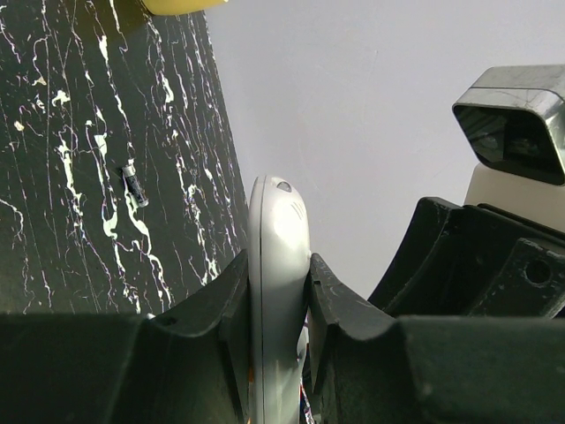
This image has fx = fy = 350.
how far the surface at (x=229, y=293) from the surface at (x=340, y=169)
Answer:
684 mm
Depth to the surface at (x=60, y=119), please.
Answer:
267 mm
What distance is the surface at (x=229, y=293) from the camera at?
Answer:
94 mm
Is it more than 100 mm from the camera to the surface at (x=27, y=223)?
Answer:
yes
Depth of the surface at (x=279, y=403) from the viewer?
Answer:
115 mm
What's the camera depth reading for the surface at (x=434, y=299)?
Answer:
169 mm
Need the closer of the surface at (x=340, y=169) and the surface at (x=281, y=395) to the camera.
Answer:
the surface at (x=281, y=395)
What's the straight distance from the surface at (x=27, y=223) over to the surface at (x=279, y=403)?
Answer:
205 mm
